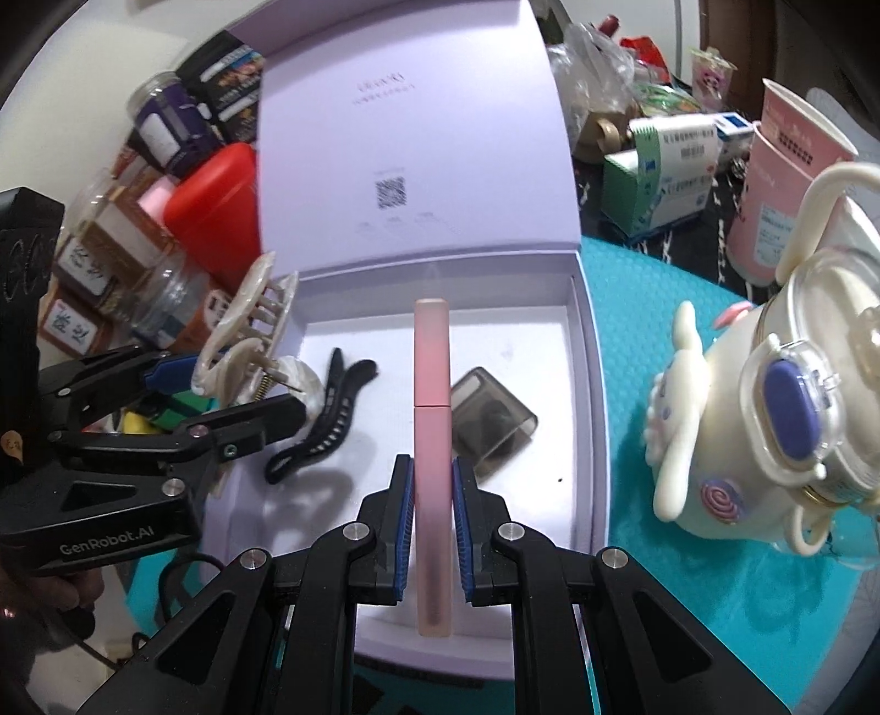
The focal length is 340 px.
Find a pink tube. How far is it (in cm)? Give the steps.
Location: (432, 413)
Endpoints: (414, 468), (450, 467)
Span in pixels = √((450 − 414)² + (468 − 467)²) = 36 px
Real span ≈ 1.2 cm
Distance from the camera = focal length × real span / span in pixels = 340 × 1.2 / 36 = 11.3 cm
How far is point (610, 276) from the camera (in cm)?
21.7
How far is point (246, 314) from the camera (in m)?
0.14
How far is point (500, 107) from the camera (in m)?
0.15
